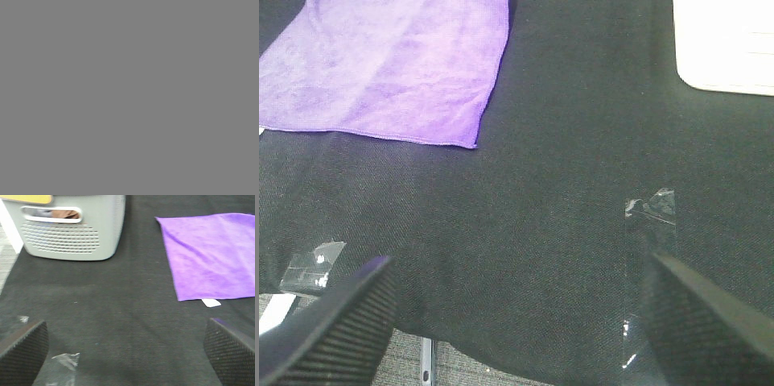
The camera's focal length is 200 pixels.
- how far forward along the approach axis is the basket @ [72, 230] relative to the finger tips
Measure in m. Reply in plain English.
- 0.334 m in the pointing direction.
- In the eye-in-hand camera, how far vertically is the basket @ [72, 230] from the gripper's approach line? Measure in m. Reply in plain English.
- Target offset 0.025 m up.
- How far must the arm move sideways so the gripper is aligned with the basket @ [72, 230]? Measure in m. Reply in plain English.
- Just about 0.113 m left.
